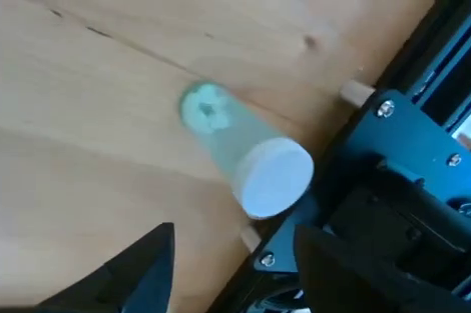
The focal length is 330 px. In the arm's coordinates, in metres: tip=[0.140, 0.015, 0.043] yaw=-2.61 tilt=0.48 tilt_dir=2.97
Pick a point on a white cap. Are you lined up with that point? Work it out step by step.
White cap: at (275, 180)
Where the gripper would land: (184, 142)
Offset right in the image ≈ 0.011 m
Offset up in the image ≈ 0.019 m (measured in the arm's xy plane; from this camera angle, the point appears below the landing spot)
Image right, in the arm's axes = (cos(yaw), sin(yaw)) = (cos(-2.61), sin(-2.61)) = (-0.862, -0.507)
Image up, in the arm's axes = (-sin(yaw), cos(yaw)) = (0.507, -0.862)
Move = offset right × image right + offset up × image up = 0.011 × (-0.862, -0.507) + 0.019 × (0.507, -0.862) = (0.000, -0.022) m
Goal = tip + move = (0.140, 0.015) + (0.000, -0.022) = (0.140, -0.007) m
Length of the move = √(0.000² + (-0.022)²) = 0.022 m
Lined up (within 0.02 m)? 0.022 ≥ 0.02, so no
